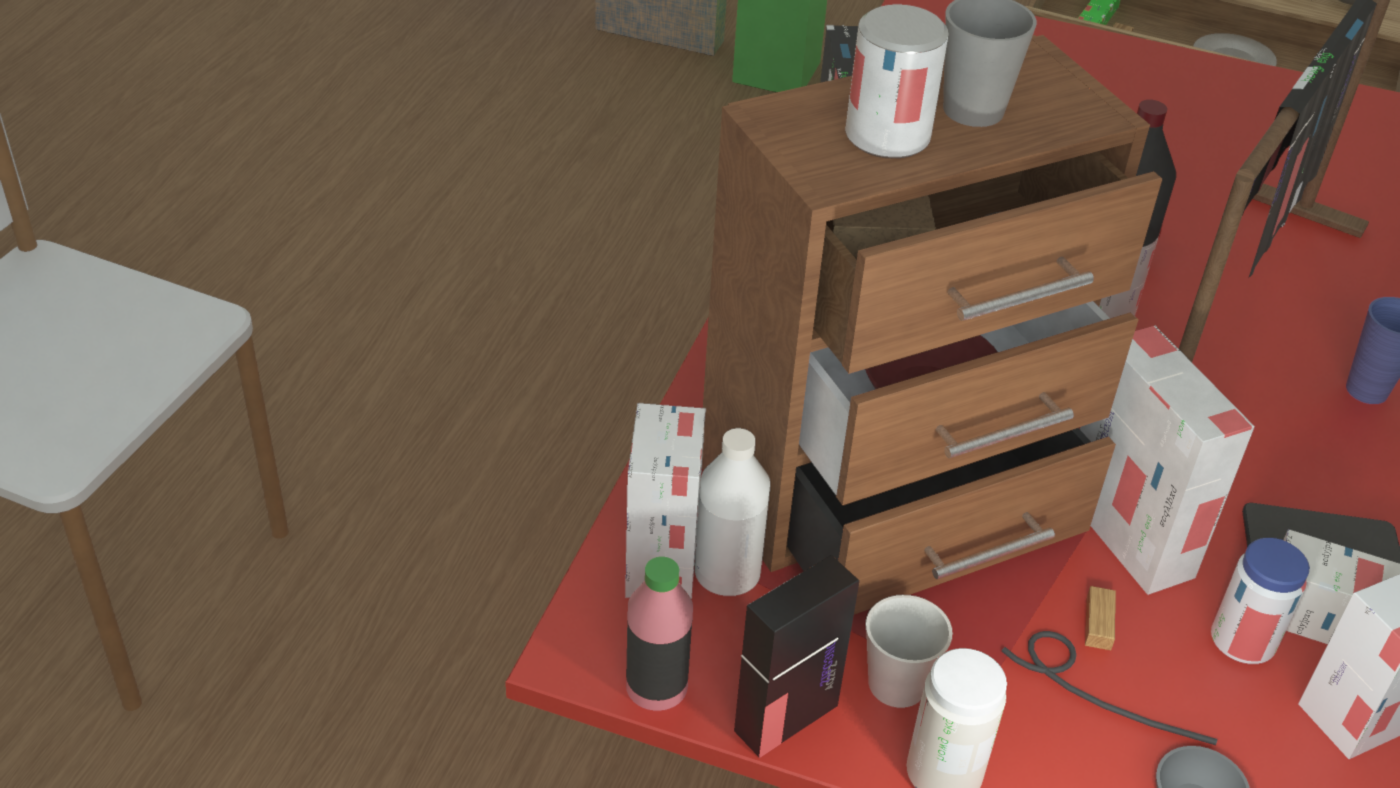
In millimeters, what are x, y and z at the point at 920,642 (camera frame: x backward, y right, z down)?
(-1508, 208, 235)

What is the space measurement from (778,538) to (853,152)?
1.345 feet

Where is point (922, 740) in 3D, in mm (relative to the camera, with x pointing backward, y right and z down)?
(-1384, 193, 300)

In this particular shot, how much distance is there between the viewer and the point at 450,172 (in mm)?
3403

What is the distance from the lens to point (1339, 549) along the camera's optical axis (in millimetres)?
1567

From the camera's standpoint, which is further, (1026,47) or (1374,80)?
(1374,80)

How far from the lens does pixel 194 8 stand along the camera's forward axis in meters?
3.852

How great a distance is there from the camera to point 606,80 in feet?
12.140

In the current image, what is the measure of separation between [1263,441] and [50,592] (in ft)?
5.995

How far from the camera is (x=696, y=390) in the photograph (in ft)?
5.920

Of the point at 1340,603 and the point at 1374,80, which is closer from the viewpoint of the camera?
the point at 1340,603

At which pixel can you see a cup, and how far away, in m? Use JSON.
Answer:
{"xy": [982, 59], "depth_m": 1.355}

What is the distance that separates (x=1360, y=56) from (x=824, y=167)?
0.944 m

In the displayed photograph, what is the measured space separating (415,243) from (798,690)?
199.9 cm

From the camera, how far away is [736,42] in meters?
3.642

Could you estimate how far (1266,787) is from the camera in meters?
1.449

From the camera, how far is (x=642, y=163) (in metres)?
3.461

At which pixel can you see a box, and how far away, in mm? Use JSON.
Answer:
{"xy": [664, 490], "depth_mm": 1470}

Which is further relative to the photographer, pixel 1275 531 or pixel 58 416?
pixel 58 416
